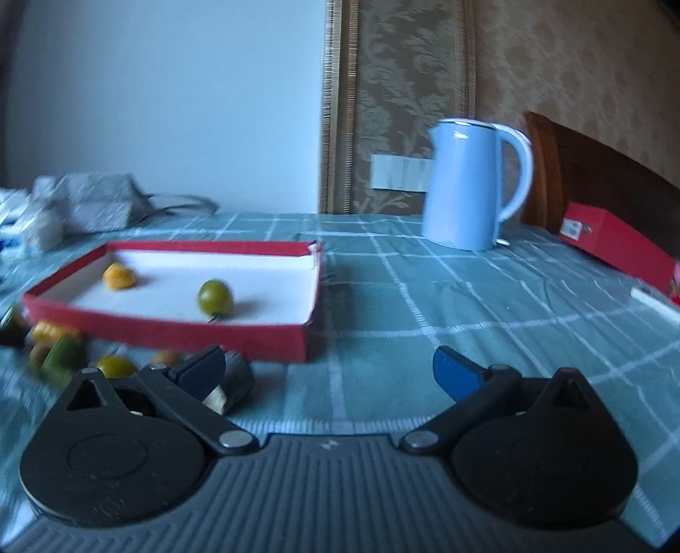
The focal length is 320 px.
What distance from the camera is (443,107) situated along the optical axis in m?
0.724

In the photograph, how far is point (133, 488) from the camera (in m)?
0.037

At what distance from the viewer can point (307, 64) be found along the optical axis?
2.258 ft

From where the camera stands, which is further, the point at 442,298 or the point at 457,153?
the point at 457,153

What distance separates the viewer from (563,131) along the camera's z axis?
0.766 m

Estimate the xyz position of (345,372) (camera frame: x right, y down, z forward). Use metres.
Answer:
(0.011, 0.074, 0.224)

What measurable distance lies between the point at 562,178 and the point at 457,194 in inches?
22.88

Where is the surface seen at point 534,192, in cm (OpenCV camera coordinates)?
(60.8, -23.6, 77.5)

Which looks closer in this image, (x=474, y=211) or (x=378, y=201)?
(x=474, y=211)

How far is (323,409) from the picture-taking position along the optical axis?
0.188 meters

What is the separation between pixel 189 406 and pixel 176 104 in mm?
891

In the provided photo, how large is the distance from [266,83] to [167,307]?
665 mm

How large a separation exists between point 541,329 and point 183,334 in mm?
338

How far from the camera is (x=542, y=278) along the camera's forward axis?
0.398m

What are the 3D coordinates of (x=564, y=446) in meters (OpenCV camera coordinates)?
(0.048, 0.035, 0.043)

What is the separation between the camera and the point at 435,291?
0.358 metres

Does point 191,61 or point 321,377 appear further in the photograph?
point 191,61

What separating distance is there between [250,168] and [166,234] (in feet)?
1.105

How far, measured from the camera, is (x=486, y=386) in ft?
0.247

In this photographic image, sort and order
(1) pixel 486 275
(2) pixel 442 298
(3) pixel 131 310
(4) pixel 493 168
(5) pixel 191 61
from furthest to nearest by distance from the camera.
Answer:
(5) pixel 191 61, (4) pixel 493 168, (1) pixel 486 275, (2) pixel 442 298, (3) pixel 131 310

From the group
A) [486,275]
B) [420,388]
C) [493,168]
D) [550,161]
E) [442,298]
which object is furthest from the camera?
[550,161]

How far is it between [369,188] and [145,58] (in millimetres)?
760

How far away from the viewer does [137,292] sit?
1.025 feet
